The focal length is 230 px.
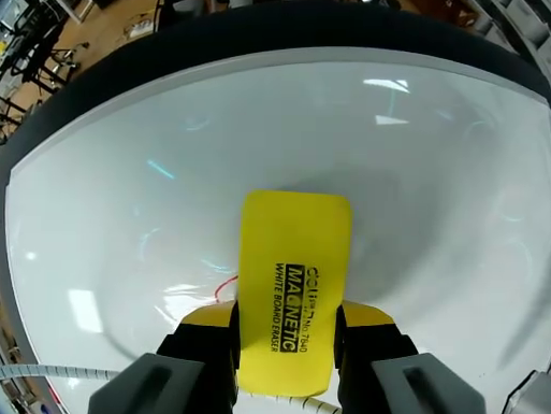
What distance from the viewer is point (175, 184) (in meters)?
0.130

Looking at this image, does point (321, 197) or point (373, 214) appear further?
point (373, 214)

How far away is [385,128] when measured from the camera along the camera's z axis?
12.6cm

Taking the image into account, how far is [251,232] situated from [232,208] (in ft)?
0.114

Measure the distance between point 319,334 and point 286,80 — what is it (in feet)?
0.492

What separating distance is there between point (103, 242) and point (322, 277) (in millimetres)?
152

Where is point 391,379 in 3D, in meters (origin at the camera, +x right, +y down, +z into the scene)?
(0.033, 0.051, 0.046)

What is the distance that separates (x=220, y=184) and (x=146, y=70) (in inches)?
5.13

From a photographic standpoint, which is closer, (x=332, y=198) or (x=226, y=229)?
(x=332, y=198)

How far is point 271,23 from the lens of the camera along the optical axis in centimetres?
14.1

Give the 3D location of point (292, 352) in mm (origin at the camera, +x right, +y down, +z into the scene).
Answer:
(8, 71, 94)

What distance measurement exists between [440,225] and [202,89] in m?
0.184

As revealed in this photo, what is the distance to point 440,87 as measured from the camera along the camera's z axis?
0.127 meters

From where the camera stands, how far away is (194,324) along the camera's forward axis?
84mm

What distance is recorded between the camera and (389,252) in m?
0.120

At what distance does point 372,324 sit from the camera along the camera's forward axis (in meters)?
0.081

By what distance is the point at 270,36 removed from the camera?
0.139 meters

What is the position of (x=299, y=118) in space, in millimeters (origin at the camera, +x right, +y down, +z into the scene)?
(14, -53, 130)

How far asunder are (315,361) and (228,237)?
83 mm

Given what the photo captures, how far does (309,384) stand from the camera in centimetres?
9.2

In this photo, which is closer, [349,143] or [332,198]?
[332,198]
